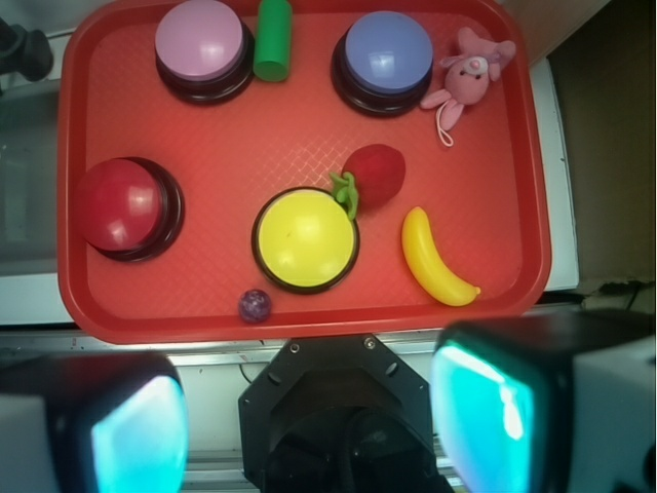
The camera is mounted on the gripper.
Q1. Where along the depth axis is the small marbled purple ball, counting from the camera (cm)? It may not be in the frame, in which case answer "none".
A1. 26.2 cm.

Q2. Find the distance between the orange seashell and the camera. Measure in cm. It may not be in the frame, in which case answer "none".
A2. none

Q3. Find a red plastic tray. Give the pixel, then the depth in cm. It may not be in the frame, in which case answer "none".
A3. 493,204, 29.3 cm

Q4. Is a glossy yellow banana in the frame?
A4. Yes.

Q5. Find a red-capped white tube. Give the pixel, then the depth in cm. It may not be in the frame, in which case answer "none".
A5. none

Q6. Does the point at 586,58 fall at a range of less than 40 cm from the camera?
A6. Yes.

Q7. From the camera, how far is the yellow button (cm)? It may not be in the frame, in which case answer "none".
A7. 25.0 cm.

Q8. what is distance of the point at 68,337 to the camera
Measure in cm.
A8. 28.1 cm.

